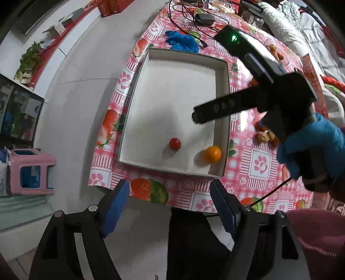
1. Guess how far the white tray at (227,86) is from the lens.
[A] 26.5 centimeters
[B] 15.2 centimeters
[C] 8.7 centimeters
[A] 26.5 centimeters
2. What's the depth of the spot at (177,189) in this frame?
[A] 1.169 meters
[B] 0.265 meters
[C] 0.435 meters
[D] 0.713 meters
[B] 0.265 meters
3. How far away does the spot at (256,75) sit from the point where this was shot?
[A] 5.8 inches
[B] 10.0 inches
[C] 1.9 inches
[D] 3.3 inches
[D] 3.3 inches
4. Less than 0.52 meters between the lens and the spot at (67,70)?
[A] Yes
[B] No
[B] No
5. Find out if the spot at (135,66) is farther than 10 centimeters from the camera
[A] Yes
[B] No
[A] Yes
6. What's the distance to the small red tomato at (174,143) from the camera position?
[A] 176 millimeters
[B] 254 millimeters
[B] 254 millimeters
